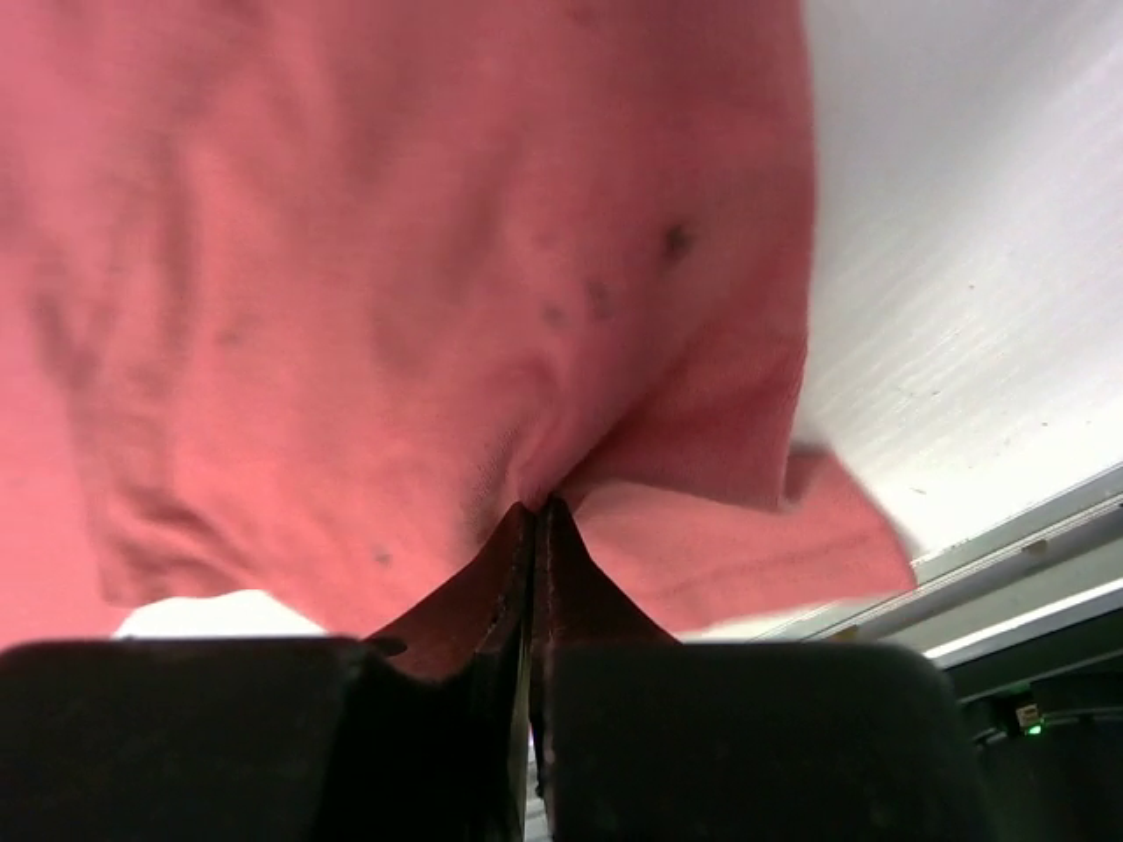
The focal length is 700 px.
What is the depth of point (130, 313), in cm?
12.6
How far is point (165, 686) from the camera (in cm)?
3.3
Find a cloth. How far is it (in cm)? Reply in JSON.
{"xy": [369, 272], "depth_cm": 11.4}
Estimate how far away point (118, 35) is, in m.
0.091
